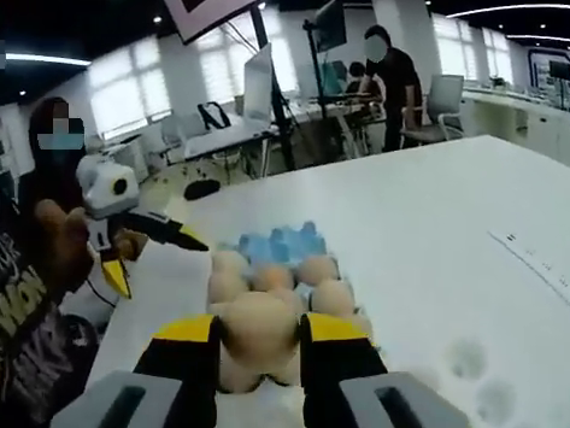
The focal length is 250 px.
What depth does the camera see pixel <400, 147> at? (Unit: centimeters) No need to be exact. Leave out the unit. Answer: 231
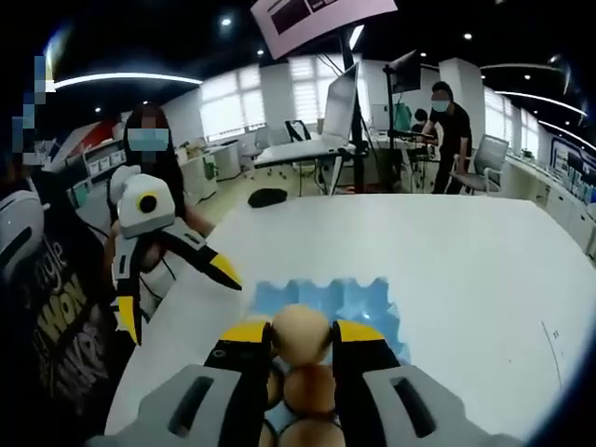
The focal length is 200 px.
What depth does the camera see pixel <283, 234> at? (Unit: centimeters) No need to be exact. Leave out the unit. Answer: 37
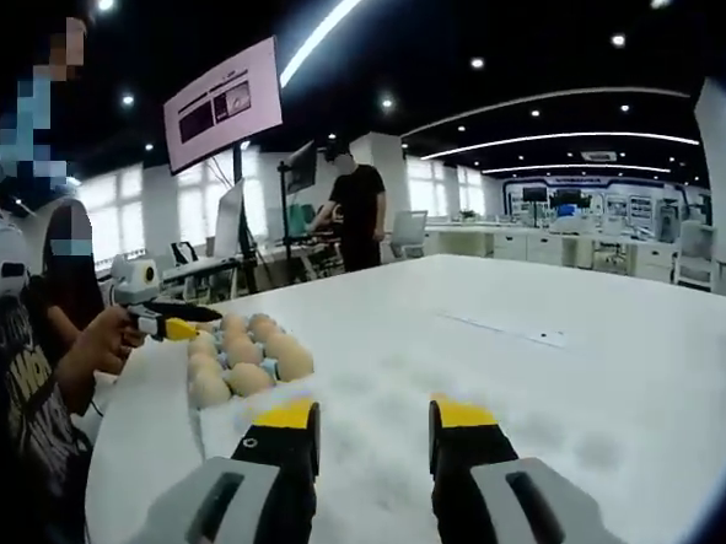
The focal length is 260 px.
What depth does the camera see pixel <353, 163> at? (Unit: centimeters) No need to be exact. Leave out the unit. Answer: 217
